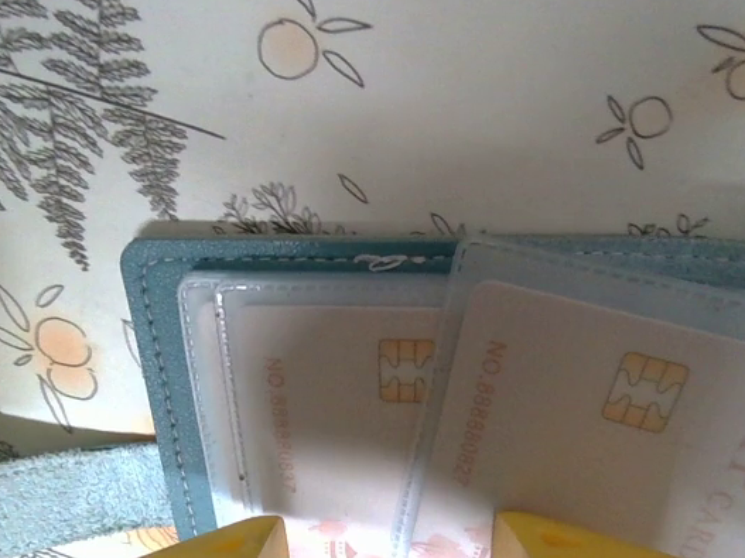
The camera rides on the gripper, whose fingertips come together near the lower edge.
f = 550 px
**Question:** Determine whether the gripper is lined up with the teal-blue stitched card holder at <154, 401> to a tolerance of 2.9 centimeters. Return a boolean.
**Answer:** false

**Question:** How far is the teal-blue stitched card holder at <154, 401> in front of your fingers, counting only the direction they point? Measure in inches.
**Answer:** 0.7 inches

